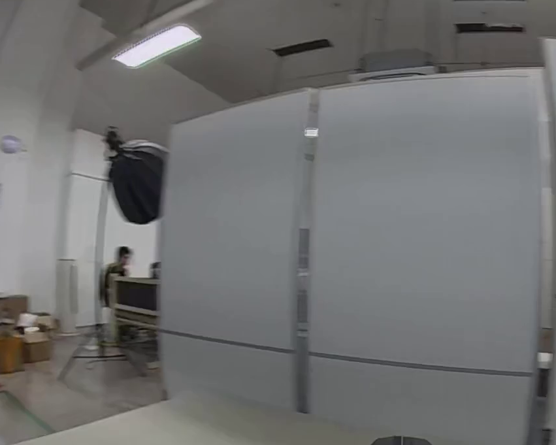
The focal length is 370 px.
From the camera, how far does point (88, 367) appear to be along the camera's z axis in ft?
10.90

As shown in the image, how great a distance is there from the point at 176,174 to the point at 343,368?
1442 mm

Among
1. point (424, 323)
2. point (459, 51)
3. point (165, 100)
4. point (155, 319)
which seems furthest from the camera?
point (165, 100)

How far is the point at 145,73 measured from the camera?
25.260ft

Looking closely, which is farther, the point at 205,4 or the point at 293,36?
the point at 293,36

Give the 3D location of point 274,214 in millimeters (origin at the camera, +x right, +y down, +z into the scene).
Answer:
(-19, -37, 1744)

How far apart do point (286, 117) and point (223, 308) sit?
0.97 meters

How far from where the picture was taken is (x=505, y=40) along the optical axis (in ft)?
18.58

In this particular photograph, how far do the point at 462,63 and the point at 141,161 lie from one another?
644.6 cm

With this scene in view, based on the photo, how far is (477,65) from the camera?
6.54 meters

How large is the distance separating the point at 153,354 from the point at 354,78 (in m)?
4.06

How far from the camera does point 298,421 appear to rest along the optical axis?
106.4 cm

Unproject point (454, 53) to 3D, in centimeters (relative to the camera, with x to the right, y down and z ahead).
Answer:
(323.5, -357.4, 651.5)

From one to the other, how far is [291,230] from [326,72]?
24.281 ft

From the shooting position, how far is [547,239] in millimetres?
1093

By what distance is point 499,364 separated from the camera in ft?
3.62

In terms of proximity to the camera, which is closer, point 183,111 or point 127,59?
point 127,59

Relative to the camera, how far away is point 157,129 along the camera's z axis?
26.491ft

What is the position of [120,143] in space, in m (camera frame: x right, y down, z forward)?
(-1.516, -0.767, 3.397)

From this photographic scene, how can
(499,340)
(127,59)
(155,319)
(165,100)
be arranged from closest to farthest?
(499,340), (155,319), (127,59), (165,100)

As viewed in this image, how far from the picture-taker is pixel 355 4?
576.3 cm

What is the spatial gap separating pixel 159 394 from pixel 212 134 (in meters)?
1.93

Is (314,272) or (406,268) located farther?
(314,272)
